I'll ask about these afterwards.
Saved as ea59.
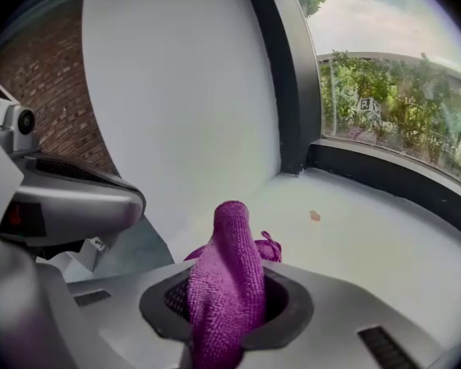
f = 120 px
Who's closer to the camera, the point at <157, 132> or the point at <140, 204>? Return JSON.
{"value": "point at <140, 204>"}

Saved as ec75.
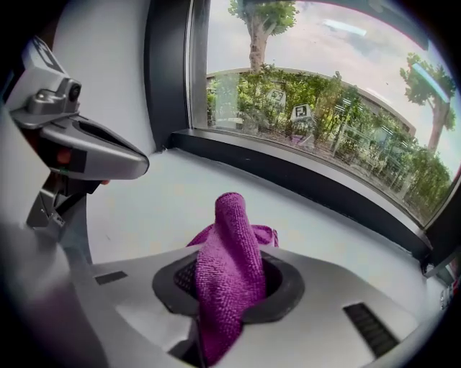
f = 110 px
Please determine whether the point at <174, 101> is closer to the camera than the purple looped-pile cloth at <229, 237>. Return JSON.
{"value": false}

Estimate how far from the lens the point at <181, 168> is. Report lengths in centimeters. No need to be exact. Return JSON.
{"value_cm": 24}

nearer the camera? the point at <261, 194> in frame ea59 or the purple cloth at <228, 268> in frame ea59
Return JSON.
{"value": "purple cloth at <228, 268> in frame ea59"}

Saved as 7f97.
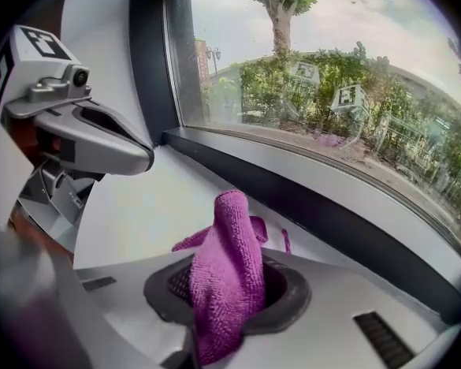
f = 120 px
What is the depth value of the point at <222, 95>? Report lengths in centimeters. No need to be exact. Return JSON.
{"value_cm": 25}

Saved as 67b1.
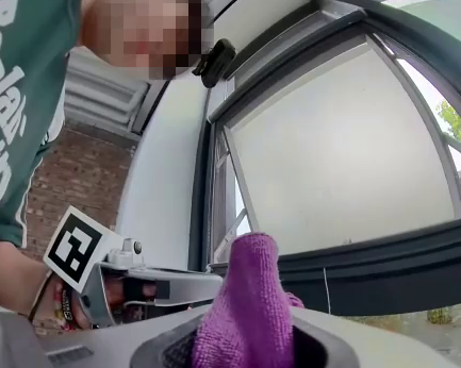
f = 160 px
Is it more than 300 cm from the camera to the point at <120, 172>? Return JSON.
{"value": false}

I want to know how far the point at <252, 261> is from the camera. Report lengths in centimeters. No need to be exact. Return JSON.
{"value_cm": 8}

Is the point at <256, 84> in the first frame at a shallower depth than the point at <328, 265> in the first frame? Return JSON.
{"value": false}

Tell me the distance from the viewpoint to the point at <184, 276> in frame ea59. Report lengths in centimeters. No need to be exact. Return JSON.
{"value_cm": 6}

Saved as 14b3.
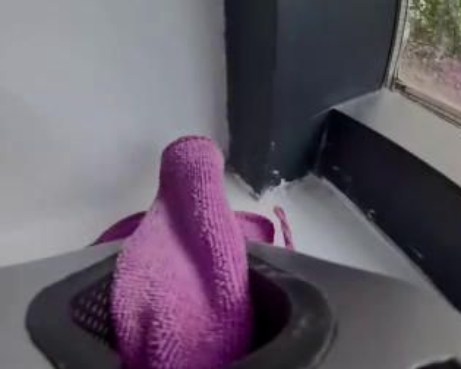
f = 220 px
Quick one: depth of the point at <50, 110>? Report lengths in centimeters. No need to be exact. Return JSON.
{"value_cm": 9}

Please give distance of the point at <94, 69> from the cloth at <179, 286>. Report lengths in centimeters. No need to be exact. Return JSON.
{"value_cm": 10}

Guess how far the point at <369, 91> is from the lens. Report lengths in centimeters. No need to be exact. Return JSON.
{"value_cm": 14}

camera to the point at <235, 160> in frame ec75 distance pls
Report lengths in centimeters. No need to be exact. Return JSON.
{"value_cm": 23}

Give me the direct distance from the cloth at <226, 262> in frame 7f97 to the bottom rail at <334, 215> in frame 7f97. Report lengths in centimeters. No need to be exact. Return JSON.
{"value_cm": 10}

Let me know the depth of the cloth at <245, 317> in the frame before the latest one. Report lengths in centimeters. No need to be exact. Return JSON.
{"value_cm": 6}

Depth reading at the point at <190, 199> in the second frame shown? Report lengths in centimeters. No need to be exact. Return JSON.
{"value_cm": 17}

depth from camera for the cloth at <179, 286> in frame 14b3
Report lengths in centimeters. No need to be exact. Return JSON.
{"value_cm": 7}

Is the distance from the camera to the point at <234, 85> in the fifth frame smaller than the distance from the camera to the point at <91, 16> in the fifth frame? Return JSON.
{"value": false}

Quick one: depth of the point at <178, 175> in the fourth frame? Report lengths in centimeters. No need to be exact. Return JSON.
{"value_cm": 66}

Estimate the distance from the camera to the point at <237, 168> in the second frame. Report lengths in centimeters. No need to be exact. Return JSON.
{"value_cm": 24}

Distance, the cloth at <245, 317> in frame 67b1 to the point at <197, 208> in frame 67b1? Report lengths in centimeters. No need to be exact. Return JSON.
{"value_cm": 58}

